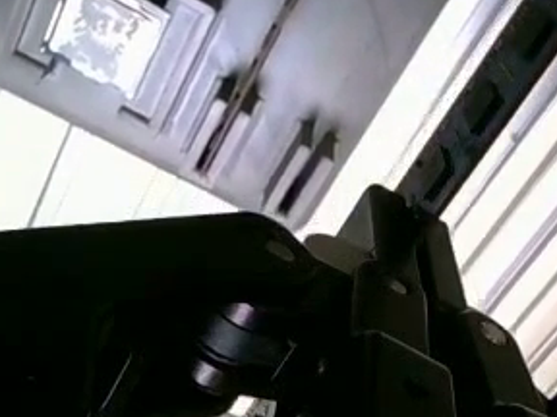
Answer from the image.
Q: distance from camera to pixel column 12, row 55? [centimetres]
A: 30.1 centimeters.
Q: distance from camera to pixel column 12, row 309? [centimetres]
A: 8.1 centimeters.
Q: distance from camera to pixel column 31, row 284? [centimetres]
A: 8.5 centimeters.
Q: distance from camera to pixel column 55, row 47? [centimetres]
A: 29.8 centimeters.
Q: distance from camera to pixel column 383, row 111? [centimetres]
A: 31.4 centimeters.
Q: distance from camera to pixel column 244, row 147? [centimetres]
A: 32.0 centimeters.
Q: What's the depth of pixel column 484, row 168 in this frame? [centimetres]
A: 32.2 centimeters.
